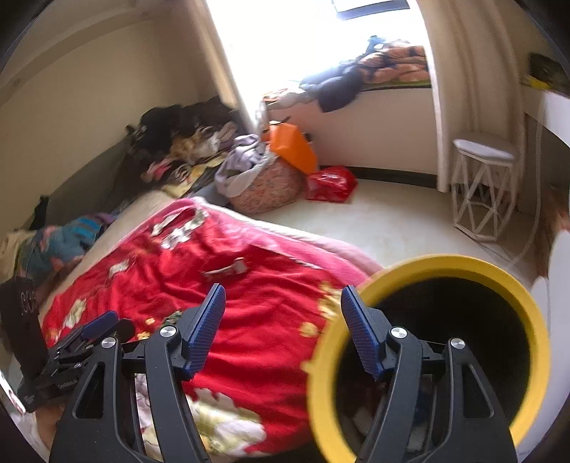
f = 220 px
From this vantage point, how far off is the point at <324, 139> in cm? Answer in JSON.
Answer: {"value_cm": 151}
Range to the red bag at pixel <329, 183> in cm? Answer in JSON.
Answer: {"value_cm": 141}
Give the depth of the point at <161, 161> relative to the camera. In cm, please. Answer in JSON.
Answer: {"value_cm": 147}
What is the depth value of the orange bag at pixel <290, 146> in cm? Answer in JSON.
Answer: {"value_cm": 140}
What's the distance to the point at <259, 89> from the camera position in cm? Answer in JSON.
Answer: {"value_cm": 160}
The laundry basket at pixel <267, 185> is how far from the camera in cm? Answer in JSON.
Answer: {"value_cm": 146}
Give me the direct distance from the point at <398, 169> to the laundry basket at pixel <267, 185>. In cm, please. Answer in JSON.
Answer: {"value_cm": 90}
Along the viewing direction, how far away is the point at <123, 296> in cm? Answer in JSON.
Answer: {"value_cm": 37}
